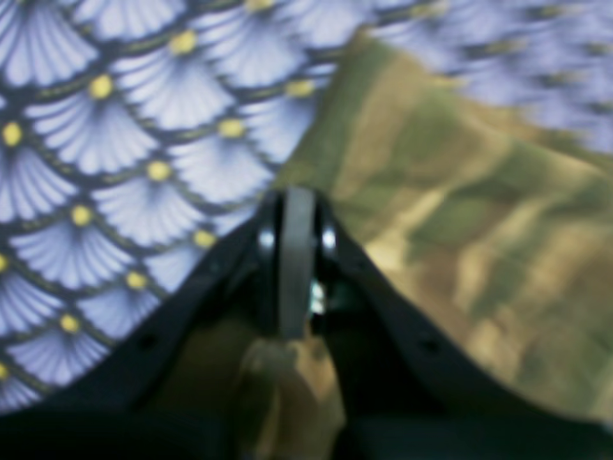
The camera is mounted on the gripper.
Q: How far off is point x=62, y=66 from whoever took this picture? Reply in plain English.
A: Around 0.092 m.
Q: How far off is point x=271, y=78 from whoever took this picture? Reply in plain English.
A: Around 0.112 m.
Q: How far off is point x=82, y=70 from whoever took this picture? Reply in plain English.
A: Around 0.094 m.
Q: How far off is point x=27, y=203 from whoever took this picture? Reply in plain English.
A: Around 0.098 m.
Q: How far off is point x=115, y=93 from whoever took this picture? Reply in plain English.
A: Around 0.098 m.
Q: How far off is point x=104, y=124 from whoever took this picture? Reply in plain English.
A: Around 0.099 m.
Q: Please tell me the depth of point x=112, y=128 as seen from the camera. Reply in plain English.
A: Close to 0.100 m.
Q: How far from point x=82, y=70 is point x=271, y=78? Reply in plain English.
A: The distance is about 0.055 m.
